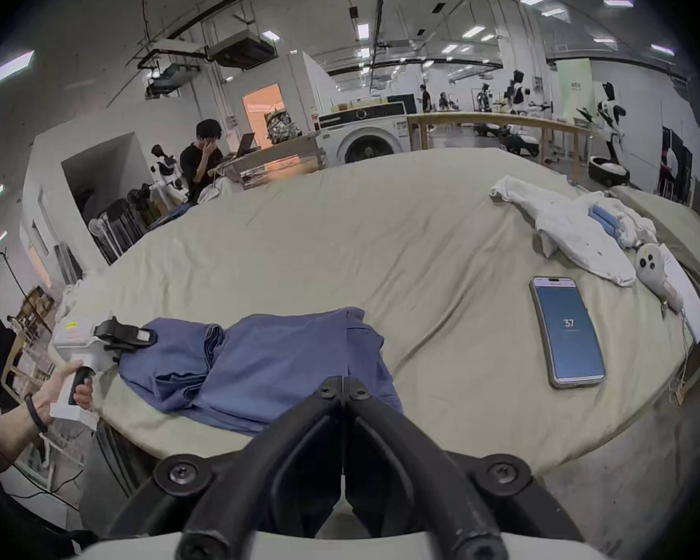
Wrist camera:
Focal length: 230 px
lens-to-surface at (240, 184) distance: 1760 mm
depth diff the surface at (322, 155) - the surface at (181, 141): -2552 mm
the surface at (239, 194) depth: 1018 mm
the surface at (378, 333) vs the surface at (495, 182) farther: the surface at (495, 182)
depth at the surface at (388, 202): 522 mm
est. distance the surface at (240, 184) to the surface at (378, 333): 2007 mm
